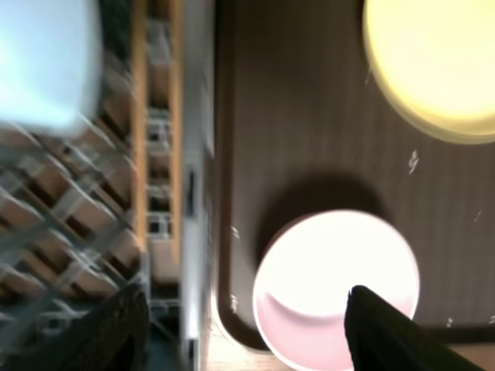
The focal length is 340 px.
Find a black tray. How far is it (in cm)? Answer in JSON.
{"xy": [319, 147], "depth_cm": 26.7}
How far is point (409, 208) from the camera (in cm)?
28.0
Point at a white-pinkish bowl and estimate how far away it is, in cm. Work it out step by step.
Pixel: (339, 250)
Edges: (266, 343), (395, 231)
Span in pixels = √((395 − 266)² + (343 − 231)²) = 171 px
True span ≈ 13.5 cm
Distance = focal length × true span ÷ span in pixels = 340 × 13.5 ÷ 171 = 26.8 cm
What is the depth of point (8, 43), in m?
0.140
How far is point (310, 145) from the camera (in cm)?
26.6
